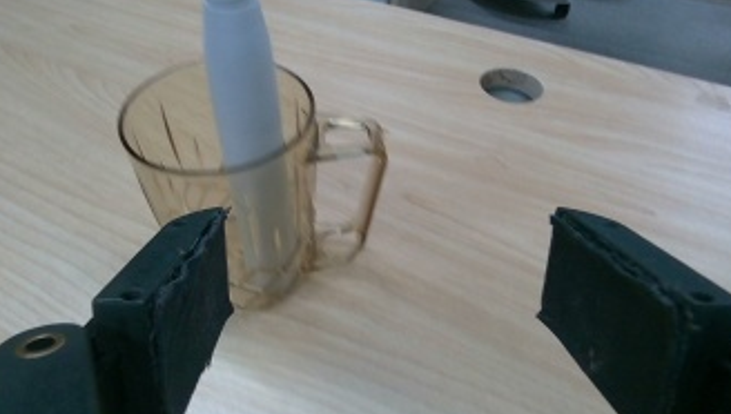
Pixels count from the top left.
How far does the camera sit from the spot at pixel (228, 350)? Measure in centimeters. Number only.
22.8
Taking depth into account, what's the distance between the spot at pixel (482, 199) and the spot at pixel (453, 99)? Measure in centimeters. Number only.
10.6
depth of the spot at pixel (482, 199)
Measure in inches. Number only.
12.0
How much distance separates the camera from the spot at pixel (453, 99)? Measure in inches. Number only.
14.8
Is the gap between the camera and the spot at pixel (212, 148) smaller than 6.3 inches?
no
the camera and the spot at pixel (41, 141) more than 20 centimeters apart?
yes
